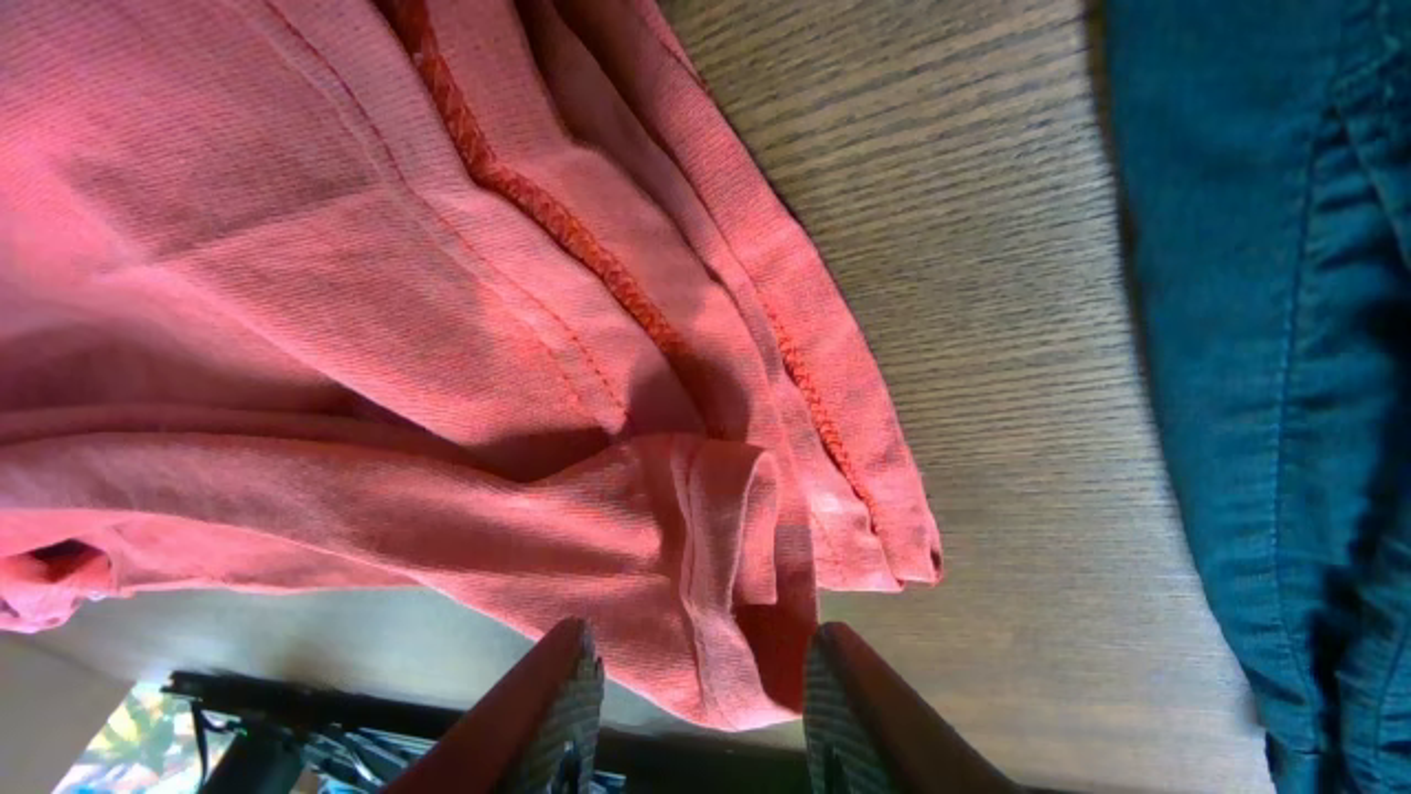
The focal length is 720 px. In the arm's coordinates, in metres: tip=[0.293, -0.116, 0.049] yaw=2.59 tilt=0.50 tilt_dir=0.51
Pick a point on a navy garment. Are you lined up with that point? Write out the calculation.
Navy garment: at (1262, 84)
Spot straight below the gripper: (748, 476)
Error right in the picture ≈ 0.047 m
Error up in the picture ≈ 0.059 m
Picture right, in the arm's axes = (cos(yaw), sin(yaw)) = (cos(2.59), sin(2.59)) = (-0.852, 0.524)
Picture up, in the arm's axes = (-sin(yaw), cos(yaw)) = (-0.524, -0.852)
Move = error right · picture right + error up · picture up = 0.047 · (-0.852, 0.524) + 0.059 · (-0.524, -0.852) = (-0.071, -0.026) m
Target = tip + move = (0.293, -0.116) + (-0.071, -0.026) = (0.222, -0.142) m
Length of the move = √((-0.071)² + (-0.026)²) = 0.076 m
Lined up (within 0.02 m)? 0.076 ≥ 0.02, so no
